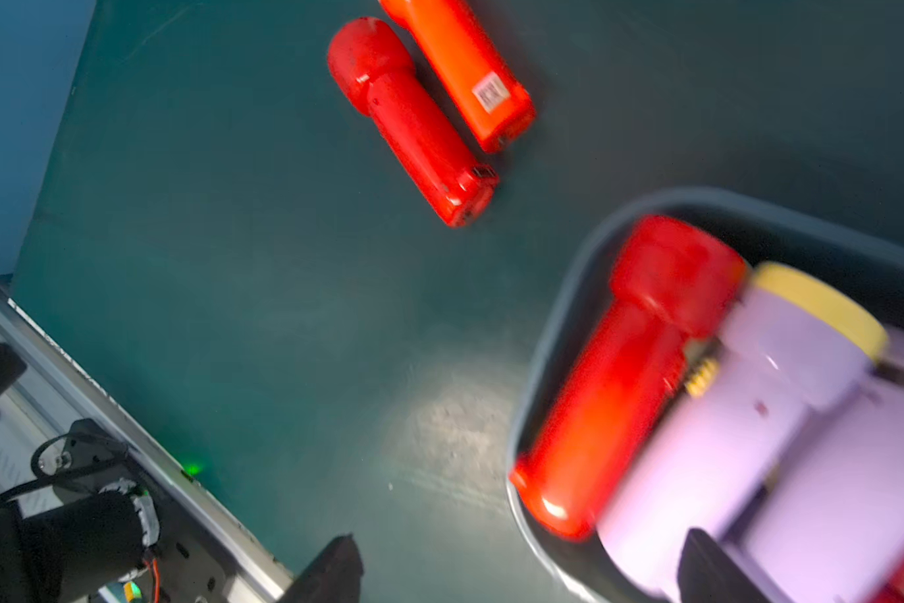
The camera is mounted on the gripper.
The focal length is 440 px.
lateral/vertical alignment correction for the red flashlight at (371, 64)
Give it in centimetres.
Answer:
left 7.7cm / up 9.4cm
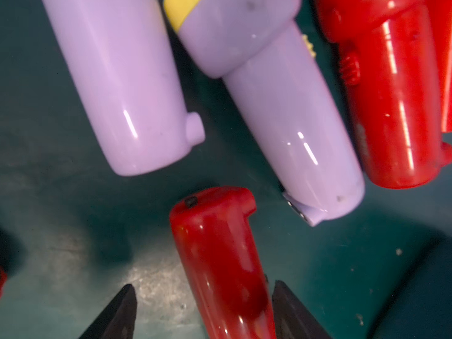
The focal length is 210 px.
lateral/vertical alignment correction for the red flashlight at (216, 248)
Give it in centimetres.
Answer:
right 0.5cm / up 2.1cm
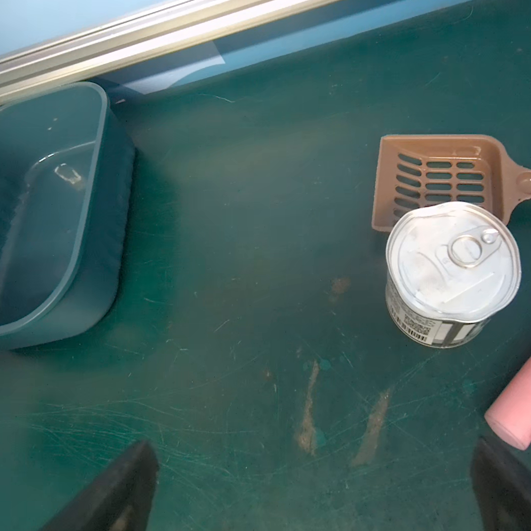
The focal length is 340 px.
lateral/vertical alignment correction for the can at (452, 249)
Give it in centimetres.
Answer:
right 9.2cm / up 0.5cm
